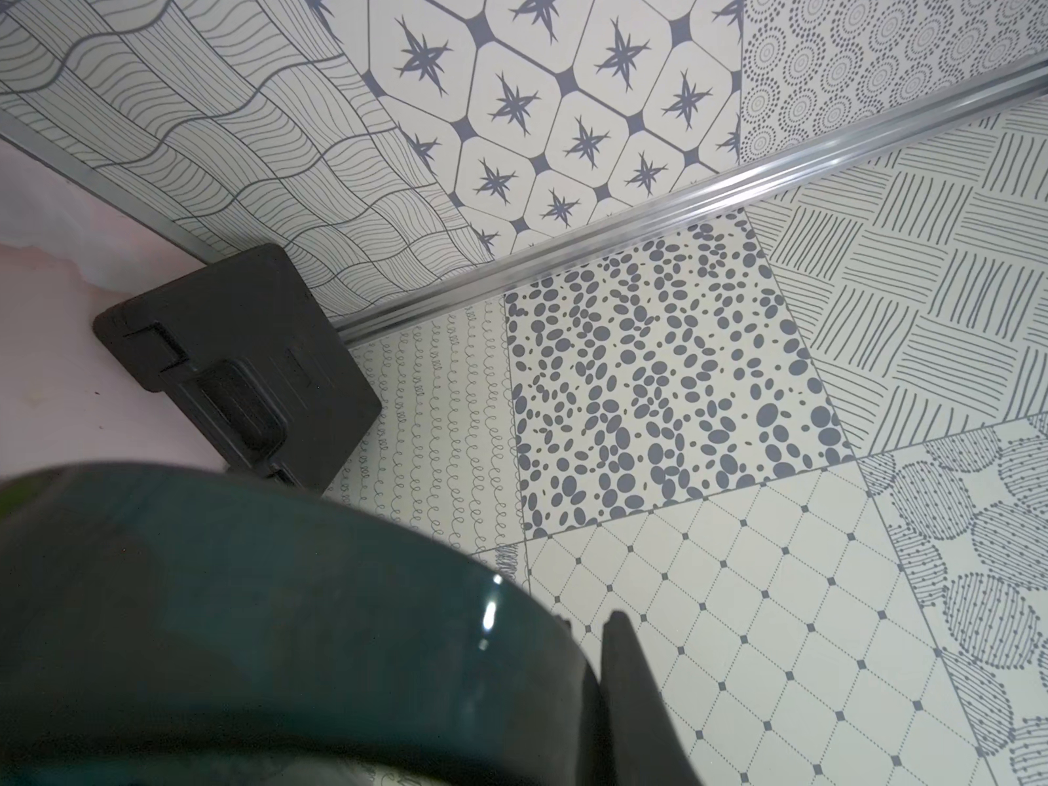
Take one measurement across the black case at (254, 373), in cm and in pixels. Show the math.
Actual size ≈ 17.7 cm
Opposite edges: (188, 417), (330, 325)
Size in the image = √((330 - 188)² + (417 - 325)²) = 169 px
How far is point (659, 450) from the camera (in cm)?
47.3
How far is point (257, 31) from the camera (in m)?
0.350
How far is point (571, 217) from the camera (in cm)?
57.2
